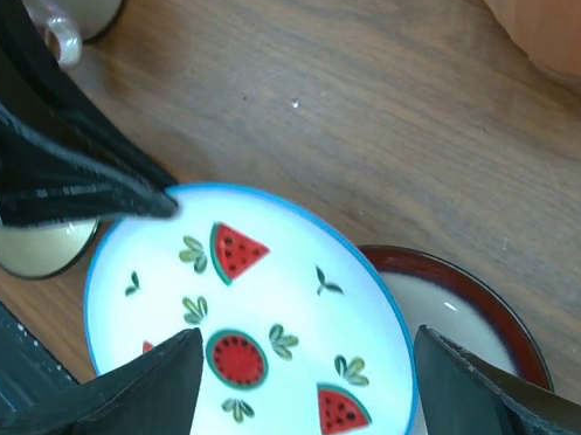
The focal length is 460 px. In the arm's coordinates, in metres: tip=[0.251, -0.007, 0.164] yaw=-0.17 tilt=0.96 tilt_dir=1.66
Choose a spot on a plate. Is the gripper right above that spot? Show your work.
Plate: at (305, 409)
Going straight down, the gripper lands at: (364, 325)
Gap right in the image ≈ -0.039 m
Gap up in the image ≈ -0.049 m
Image right, in the arm's axes = (cos(yaw), sin(yaw)) = (cos(-0.17), sin(-0.17)) = (0.986, -0.169)
Image up, in the arm's axes = (-sin(yaw), cos(yaw)) = (0.169, 0.986)
Move = gap right × image right + gap up × image up = -0.039 × (0.986, -0.169) + (-0.049) × (0.169, 0.986) = (-0.047, -0.042) m
New position = tip + move = (0.251, -0.007) + (-0.047, -0.042) = (0.204, -0.049) m
Length of the move = √((-0.047)² + (-0.042)²) = 0.063 m
Lined up (within 0.02 m)? 0.063 ≥ 0.02, so no
